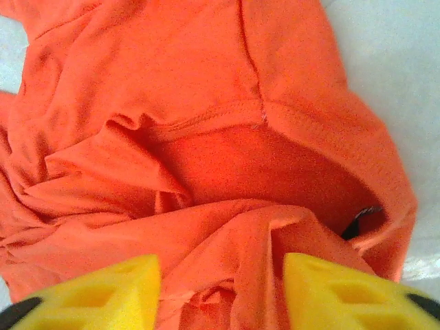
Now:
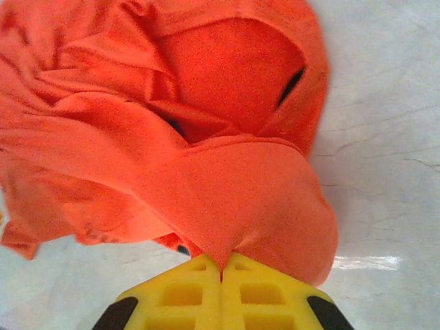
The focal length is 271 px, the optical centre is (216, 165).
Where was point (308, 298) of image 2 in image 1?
on the gripper
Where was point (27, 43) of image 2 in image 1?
[10, 151]
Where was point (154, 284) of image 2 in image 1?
on the gripper
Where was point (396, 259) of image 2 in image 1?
out of view
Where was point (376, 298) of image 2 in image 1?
out of view
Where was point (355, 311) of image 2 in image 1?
out of view
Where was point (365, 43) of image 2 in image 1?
out of view
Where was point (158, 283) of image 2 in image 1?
on the gripper
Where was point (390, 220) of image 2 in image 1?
out of view
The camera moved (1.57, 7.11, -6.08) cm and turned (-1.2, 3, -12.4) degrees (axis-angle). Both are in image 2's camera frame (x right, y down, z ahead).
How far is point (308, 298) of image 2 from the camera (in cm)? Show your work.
In image 1: it moves with the camera, so can't triangulate
Depth ≈ 6.2 cm
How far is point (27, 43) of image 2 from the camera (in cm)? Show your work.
In image 1: (10, 151)
Lens distortion: small
With the camera's turn undone = (10, 151) rotated by (1.2, -3, 12.4) degrees = (-5, 97)
Shift in y = 97 - 43 = 54 px
Pixels from centre = 97 - 165 = -68 px
Depth = (focal length * move down - pixels from centre * move ahead) / shift = (271 * 7.11 - (-68) * (-6.08)) / 54 = (1926.81 - 413.44) / 54 = 1513.37 / 54 = 28.0 cm
